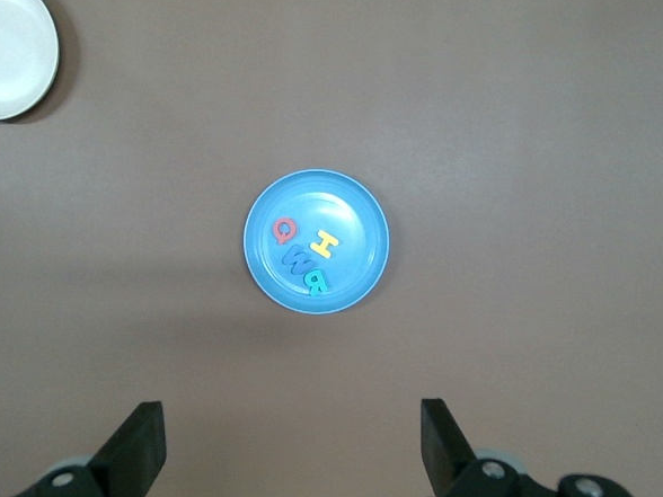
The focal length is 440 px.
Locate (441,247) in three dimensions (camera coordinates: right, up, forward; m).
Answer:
(0.154, 0.002, 0.615)

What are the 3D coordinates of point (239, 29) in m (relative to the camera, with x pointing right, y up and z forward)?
(-0.127, 0.301, 0.593)

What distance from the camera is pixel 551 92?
59.3 centimetres

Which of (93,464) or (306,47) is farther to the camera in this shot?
(306,47)

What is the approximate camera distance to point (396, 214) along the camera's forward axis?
61.2 cm

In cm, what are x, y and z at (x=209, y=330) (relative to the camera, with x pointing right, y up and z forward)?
(-17.9, -12.0, 63.3)

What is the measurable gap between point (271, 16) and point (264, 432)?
59.5 centimetres

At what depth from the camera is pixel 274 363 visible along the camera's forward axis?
0.636 metres

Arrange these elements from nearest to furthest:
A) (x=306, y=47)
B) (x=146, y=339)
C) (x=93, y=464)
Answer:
(x=93, y=464) < (x=306, y=47) < (x=146, y=339)

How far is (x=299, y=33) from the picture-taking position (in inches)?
23.32

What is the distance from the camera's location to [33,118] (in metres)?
0.610

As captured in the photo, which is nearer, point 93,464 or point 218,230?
point 93,464

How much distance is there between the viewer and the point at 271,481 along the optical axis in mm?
654

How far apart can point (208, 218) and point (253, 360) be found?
0.216 m

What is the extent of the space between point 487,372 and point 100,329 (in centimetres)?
57.0

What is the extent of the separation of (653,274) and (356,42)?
523mm

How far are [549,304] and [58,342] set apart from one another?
2.363 ft

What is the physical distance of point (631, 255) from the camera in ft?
2.003

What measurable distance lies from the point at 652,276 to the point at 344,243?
0.432 meters

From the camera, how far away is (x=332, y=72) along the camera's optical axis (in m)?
0.596

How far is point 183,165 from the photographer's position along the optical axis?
612mm

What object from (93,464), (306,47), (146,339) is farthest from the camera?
(146,339)
